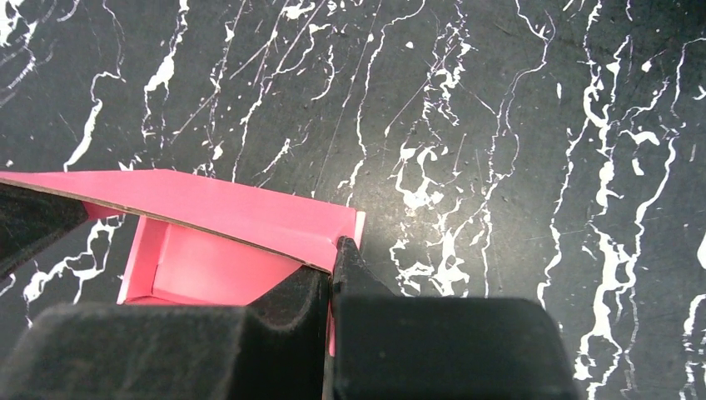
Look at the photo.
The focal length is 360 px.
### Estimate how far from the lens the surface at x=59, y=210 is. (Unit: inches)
5.5in

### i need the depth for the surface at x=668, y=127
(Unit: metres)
0.230m

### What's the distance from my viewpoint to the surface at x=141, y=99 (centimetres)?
24.3cm

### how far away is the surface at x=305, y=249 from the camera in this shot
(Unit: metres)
0.123m

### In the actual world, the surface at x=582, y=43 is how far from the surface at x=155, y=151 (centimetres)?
29.3cm

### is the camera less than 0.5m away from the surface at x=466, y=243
yes

